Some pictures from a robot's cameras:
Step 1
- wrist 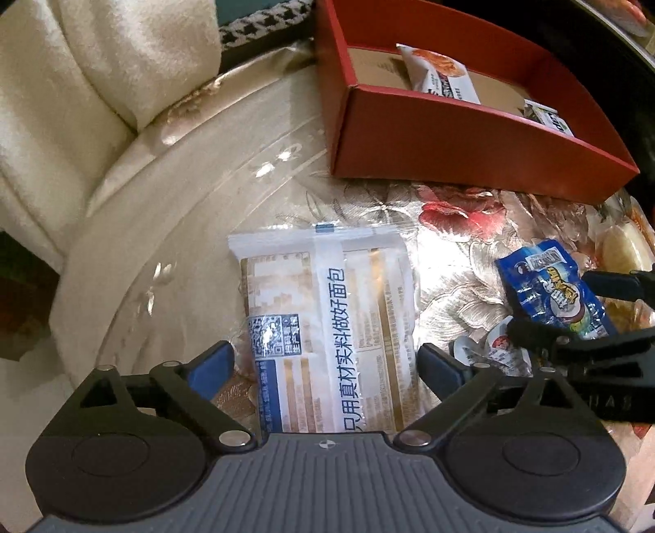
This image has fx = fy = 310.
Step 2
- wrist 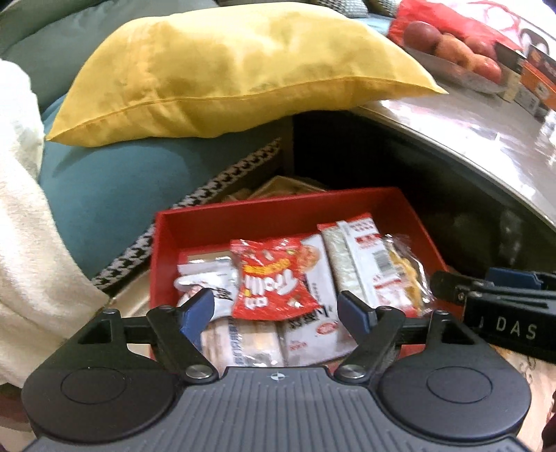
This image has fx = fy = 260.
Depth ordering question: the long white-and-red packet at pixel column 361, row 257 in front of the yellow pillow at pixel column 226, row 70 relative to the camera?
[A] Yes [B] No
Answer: B
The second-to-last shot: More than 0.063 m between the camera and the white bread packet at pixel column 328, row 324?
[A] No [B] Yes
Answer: B
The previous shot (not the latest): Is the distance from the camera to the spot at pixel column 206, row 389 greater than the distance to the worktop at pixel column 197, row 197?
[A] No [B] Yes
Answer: A
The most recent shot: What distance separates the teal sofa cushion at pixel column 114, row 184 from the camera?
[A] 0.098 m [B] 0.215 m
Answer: B
